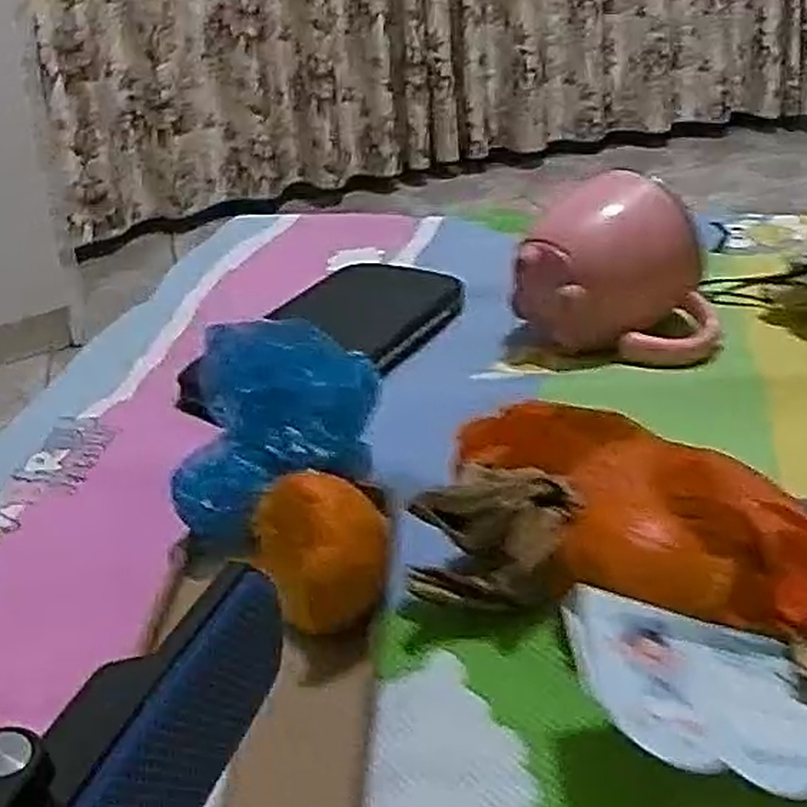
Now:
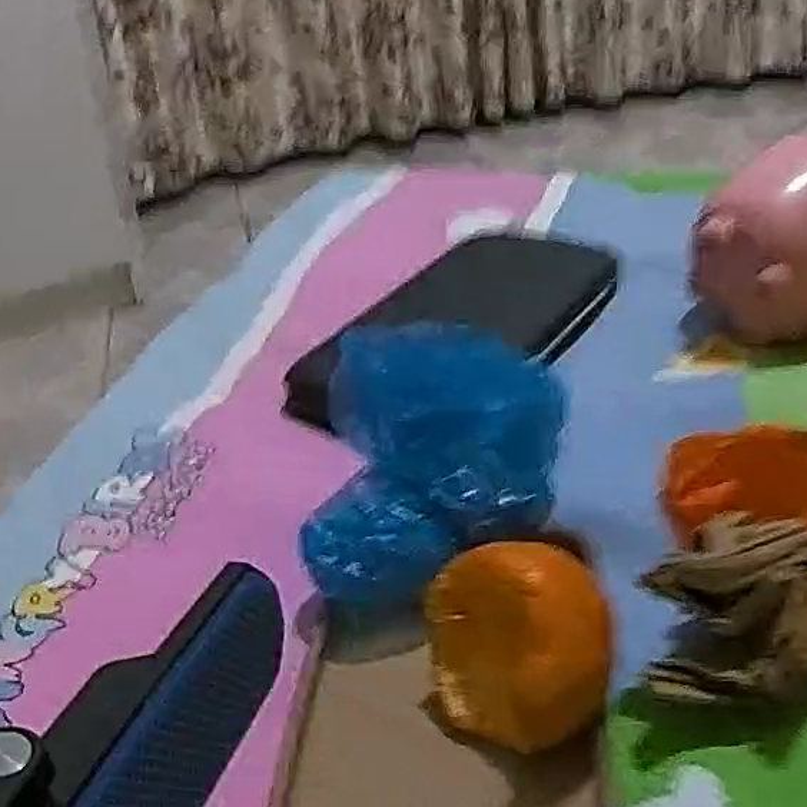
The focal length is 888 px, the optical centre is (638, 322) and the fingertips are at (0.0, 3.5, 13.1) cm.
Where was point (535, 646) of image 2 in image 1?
[316, 543]
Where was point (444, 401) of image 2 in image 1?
[277, 379]
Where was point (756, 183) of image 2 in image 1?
[567, 215]
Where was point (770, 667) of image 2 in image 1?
[503, 575]
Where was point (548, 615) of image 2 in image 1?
[328, 521]
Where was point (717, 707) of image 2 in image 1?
[469, 609]
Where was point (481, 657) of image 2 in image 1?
[285, 559]
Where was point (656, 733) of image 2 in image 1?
[423, 631]
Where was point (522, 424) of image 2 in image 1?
[341, 398]
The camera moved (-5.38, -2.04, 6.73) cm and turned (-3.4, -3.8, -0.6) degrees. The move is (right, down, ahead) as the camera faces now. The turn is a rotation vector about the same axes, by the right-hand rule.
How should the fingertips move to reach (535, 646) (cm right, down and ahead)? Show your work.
Match in image 1: (316, 543)
Lens distortion: large, but it mostly cancels out here
With the camera's turn undone = (316, 543) rotated by (3.4, 3.8, 0.6) degrees = (383, 481)
Parallax in y = 481 - 646 = -165 px
Pixels from centre = 481 - 322 = 159 px
Depth = (focal length · move down - pixels from centre · move ahead) / parallax = (888 · (-2.04) - 159 · 6.73) / (-165) = (-1811.52 - 1070.07) / (-165) = -2881.59 / (-165) = 17.5 cm
Right of the camera ≈ -2.1 cm
Down from the camera ≈ 6.7 cm
From the fingertips = (right, down, depth) - fingertips = (-2.1, 6.7, 17.5) - (0.0, 3.5, 13.1) = (-2.1, 3.2, 4.4) cm
Is that point where the fingertips would close? no
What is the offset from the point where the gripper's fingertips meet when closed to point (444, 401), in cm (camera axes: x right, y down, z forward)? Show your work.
Match in image 1: (277, 379)
Lens distortion: too large to triangulate
Estimated depth ≈ 23.5 cm
Right of the camera = (x - centre x) · depth / focal length = (444 - 638) · 23.5 / 888 = -5.1 cm
Down from the camera = (y - centre y) · depth / focal length = (401 - 322) · 23.5 / 888 = 2.1 cm
From the fingertips = (right, down, depth) - fingertips = (-5.1, 2.1, 23.5) - (0.0, 3.5, 13.1) = (-5.1, -1.4, 10.4) cm
Is that point where the fingertips would close? no
